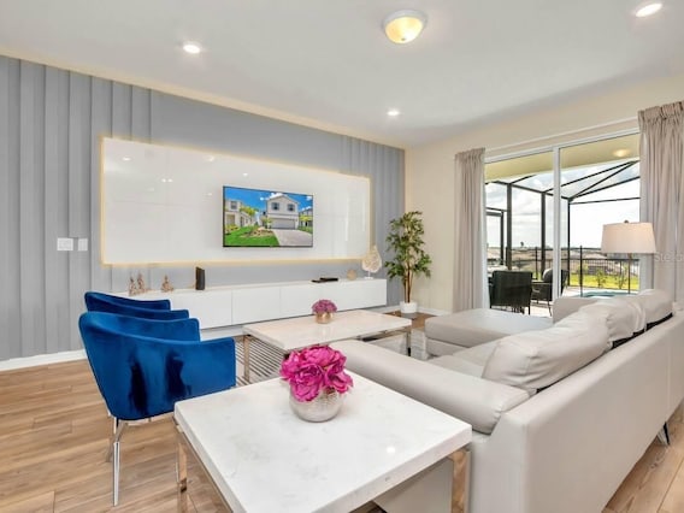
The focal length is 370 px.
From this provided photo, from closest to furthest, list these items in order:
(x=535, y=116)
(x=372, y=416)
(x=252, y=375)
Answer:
(x=372, y=416), (x=252, y=375), (x=535, y=116)

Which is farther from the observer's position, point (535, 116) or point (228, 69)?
point (535, 116)

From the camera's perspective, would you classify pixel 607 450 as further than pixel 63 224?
No

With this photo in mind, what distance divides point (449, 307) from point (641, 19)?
12.8 feet

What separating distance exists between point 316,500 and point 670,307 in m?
2.59

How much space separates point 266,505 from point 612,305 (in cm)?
180

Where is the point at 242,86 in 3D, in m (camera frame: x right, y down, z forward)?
(-1.03, -1.76, 3.78)

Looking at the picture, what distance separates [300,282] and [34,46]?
3.47m

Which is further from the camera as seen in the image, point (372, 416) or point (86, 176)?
point (86, 176)

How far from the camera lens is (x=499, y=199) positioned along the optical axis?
5.39m

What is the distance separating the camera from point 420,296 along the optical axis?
20.2 feet

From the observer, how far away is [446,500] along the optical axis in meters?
1.14

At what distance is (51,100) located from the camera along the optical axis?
324 centimetres

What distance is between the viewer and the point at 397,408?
121 cm

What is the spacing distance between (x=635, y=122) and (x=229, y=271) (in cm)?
468

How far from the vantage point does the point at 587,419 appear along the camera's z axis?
124 cm

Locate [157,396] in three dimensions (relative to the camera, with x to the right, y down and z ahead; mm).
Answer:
(-859, 651, 1681)

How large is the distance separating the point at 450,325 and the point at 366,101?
105 inches

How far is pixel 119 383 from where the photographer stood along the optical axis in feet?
5.27

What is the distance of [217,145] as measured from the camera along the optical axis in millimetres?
4238

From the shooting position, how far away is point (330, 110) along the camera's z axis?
4486mm

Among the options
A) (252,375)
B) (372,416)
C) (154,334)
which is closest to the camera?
(372,416)

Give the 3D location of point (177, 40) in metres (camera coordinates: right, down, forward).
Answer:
(-1.33, -1.75, 2.93)
